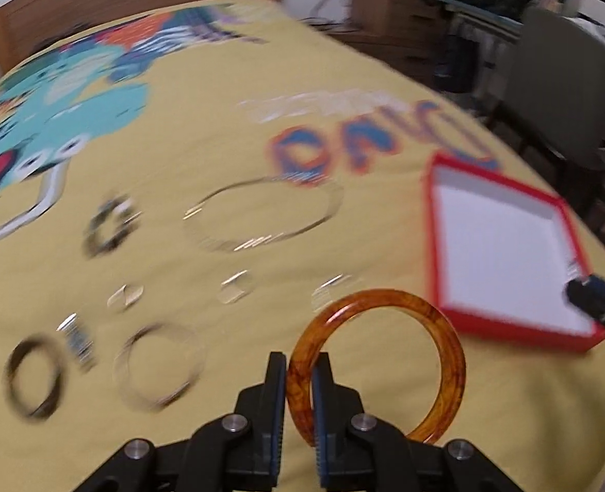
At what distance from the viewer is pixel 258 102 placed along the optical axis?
481 mm

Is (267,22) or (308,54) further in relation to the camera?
(267,22)

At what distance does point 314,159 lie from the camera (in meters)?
0.376

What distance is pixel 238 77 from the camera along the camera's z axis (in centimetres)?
57.4

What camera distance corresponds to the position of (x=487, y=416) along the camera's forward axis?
19.0 centimetres

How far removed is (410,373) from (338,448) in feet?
0.592

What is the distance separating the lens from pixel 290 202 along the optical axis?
325 mm

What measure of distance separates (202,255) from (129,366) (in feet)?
0.383

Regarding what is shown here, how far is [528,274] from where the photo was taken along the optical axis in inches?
11.30

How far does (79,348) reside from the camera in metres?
0.212

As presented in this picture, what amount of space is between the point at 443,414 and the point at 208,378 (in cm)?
16.5

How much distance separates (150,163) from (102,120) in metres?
0.236

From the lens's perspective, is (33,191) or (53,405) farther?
(33,191)

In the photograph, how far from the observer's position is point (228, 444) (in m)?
0.061

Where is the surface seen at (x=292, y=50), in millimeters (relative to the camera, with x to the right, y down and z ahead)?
(-27, -539, 751)

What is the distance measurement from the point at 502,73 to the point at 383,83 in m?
1.415

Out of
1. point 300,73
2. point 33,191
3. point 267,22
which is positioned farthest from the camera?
point 267,22

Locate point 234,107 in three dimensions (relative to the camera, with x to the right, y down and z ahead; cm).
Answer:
(-10.7, -22.5, 46.9)

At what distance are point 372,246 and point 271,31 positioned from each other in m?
0.985

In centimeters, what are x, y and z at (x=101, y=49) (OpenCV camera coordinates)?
(-74.1, -76.3, 84.3)

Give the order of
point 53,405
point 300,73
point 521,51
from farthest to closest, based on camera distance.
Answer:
point 521,51, point 300,73, point 53,405

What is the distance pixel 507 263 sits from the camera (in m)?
0.295
